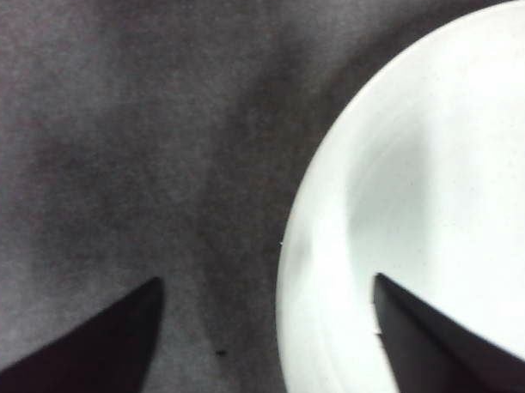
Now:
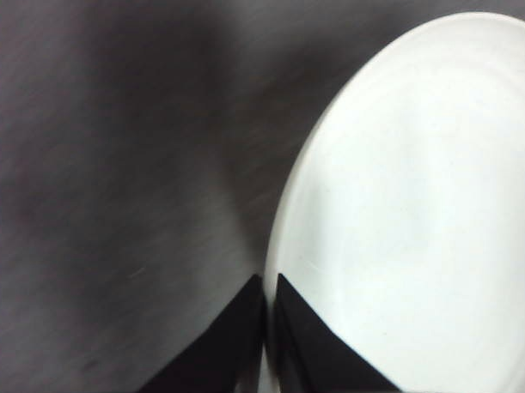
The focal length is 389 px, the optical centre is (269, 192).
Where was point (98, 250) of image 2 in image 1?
[233, 211]
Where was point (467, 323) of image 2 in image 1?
out of view
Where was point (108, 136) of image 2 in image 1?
[254, 56]
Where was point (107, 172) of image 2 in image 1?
[250, 107]
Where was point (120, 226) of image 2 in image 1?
[263, 180]
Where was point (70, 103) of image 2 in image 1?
[207, 5]
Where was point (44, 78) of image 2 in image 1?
out of view
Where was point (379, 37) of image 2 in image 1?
out of view
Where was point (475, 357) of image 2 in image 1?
out of view
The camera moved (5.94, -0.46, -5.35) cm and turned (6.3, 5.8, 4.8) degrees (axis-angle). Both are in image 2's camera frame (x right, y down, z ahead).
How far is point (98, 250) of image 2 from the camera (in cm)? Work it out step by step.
Same point in image 1: (233, 211)
Lens distortion: small
Corrected for the turn = (233, 211) rotated by (-6.3, -5.8, -4.8) degrees = (196, 260)
Disparity in x = 196 − 98 = 98 px
Pixels from centre = 196 − 269 = -73 px
Depth = (focal length × move right − pixels from centre × move ahead) ÷ disparity = (389 × 5.94 − (-73) × (-5.35)) ÷ 98 = (2310.66 − 390.55) ÷ 98 = 1920.11 ÷ 98 = 19.6 cm
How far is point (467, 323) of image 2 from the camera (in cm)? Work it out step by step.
Same point in image 1: out of view, so can't triangulate
Estimated depth ≈ 17.3 cm
